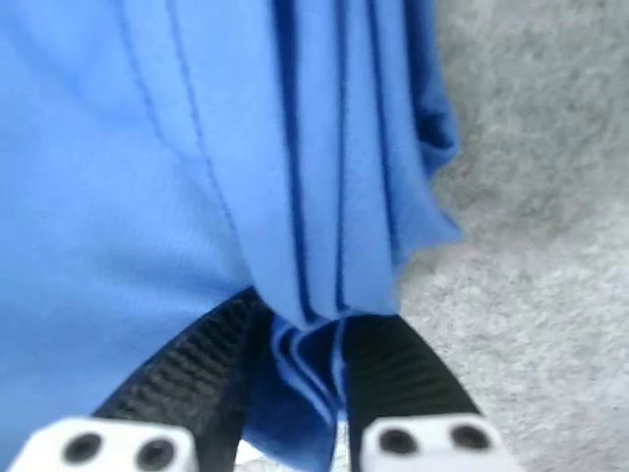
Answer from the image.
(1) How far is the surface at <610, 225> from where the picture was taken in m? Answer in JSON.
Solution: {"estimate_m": 0.100}
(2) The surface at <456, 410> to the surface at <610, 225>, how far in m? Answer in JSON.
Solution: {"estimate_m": 0.056}
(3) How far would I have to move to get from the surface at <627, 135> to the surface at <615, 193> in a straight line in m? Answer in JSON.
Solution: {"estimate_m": 0.014}
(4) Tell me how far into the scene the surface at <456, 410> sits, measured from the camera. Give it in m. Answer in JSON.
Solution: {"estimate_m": 0.083}
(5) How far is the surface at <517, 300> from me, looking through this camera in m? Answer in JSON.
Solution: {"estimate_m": 0.116}
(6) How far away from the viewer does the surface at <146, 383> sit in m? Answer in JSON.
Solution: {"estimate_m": 0.090}
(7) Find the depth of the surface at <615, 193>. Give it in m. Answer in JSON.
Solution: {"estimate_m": 0.095}
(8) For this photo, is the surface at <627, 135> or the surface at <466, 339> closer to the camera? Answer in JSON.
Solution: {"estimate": "surface at <627, 135>"}
